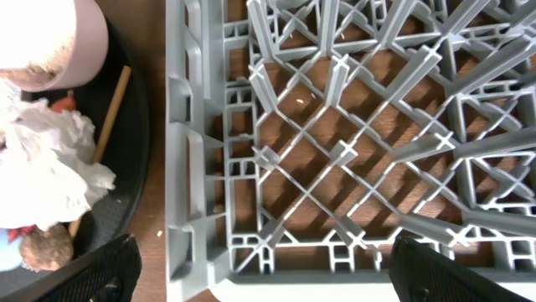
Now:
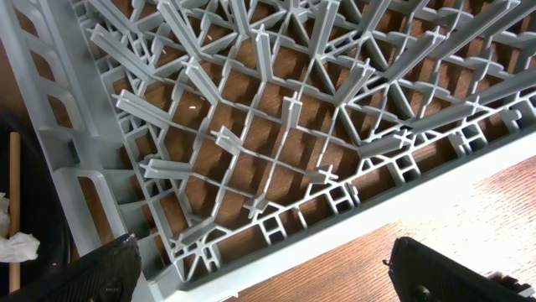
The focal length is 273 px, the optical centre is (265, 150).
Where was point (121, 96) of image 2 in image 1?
[258, 71]
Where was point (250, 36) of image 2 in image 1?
[389, 49]
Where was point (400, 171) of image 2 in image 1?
[512, 256]
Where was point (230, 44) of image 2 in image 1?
[364, 49]
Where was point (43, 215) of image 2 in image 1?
[125, 152]
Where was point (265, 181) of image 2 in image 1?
[350, 204]
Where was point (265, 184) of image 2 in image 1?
[350, 207]
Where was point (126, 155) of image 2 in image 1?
[219, 125]
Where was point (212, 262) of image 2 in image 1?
[266, 264]
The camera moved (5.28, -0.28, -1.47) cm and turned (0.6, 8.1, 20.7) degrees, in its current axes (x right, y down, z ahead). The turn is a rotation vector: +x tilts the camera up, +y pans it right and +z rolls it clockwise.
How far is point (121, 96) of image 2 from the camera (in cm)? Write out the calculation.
Match in image 1: (258, 71)
Lens distortion: small
Corrected for the turn = (258, 71) rotated by (-0.6, -8.1, -20.7) degrees = (192, 87)
Parallax in x = 192 - 121 = 71 px
Pixels from centre = 192 - 265 = -73 px
Depth = (focal length × move right - pixels from centre × move ahead) / parallax = (273 × 5.28 - (-73) × (-1.47)) / 71 = (1441.44 - 107.31) / 71 = 1334.13 / 71 = 18.8 cm
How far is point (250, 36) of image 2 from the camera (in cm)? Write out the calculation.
Match in image 1: (389, 49)
Lens distortion: small
Corrected for the turn = (389, 49) rotated by (-0.6, -8.1, -20.7) degrees = (305, 27)
Parallax in x = 305 - 250 = 55 px
Pixels from centre = 305 - 265 = 40 px
Depth = (focal length × move right - pixels from centre × move ahead) / parallax = (273 × 5.28 - 40 × (-1.47)) / 55 = (1441.44 - (-58.8)) / 55 = 1500.24 / 55 = 27.3 cm
